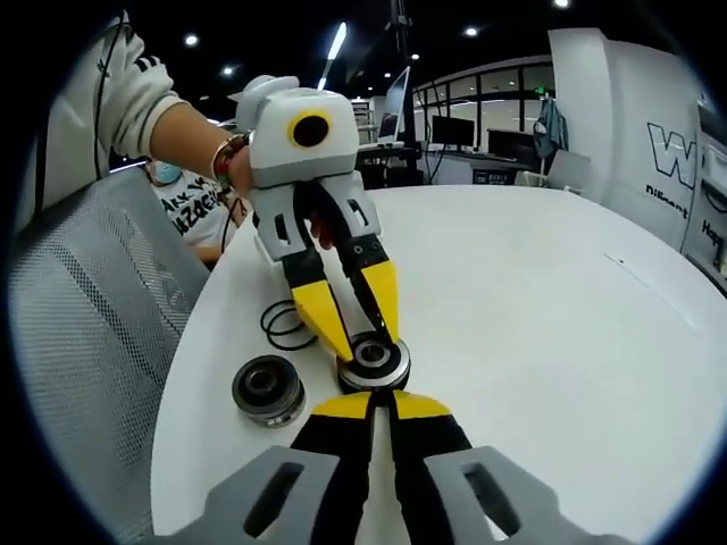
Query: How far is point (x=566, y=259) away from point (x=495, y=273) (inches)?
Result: 5
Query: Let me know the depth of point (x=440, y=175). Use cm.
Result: 213
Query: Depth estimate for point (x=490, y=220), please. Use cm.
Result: 37
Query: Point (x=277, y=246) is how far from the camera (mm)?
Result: 137
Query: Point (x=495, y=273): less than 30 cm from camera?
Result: Yes.
